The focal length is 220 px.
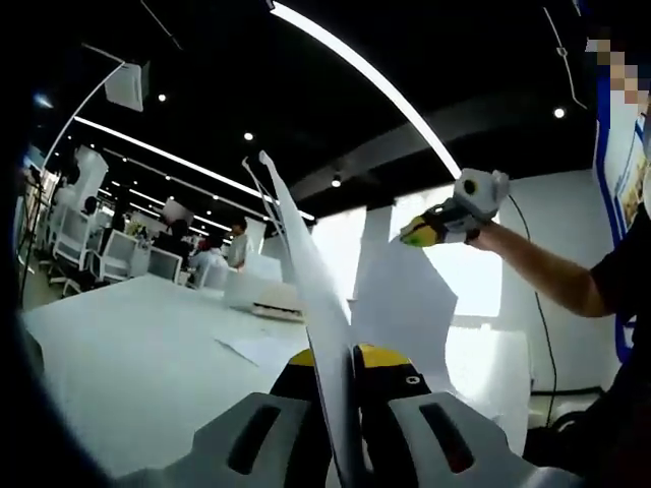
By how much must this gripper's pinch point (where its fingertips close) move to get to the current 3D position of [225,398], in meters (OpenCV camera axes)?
(-0.111, 0.095, 0.018)

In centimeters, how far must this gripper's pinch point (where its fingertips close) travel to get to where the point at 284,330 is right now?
53.6

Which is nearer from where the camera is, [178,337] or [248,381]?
[248,381]

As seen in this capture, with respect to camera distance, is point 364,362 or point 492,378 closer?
point 364,362

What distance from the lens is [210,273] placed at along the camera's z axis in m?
2.055

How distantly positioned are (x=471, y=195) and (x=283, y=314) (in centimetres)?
77.7

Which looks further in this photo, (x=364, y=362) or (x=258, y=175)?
(x=258, y=175)

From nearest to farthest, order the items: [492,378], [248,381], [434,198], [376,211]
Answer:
[248,381] → [492,378] → [434,198] → [376,211]

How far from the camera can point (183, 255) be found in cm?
198.6

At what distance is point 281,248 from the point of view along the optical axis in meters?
5.916

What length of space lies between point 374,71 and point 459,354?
6.216 feet

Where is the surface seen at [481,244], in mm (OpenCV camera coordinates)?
(236, -2, 315)

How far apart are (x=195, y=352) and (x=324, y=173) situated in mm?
3695

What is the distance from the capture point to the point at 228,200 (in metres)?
5.077

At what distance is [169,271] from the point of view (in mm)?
1701

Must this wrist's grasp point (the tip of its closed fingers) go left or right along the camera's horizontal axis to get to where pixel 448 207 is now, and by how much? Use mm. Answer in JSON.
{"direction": "right", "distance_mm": 168}

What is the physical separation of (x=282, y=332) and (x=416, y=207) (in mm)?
3024

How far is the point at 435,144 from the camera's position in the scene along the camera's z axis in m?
1.944

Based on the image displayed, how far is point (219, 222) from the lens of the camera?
5249 millimetres

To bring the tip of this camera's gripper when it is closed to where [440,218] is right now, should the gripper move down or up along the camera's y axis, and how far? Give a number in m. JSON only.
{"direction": "up", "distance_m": 0.092}

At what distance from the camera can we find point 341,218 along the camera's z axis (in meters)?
4.596

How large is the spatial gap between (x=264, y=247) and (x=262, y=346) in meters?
6.704

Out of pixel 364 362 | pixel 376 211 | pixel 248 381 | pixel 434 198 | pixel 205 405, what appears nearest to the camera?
pixel 364 362

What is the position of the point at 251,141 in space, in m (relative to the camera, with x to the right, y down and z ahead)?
(-1.592, -1.782, 3.128)

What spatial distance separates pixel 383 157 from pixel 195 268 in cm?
290.5

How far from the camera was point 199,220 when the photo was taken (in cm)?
498.8

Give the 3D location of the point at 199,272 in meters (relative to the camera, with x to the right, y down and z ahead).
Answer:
(-1.614, 0.305, 1.987)
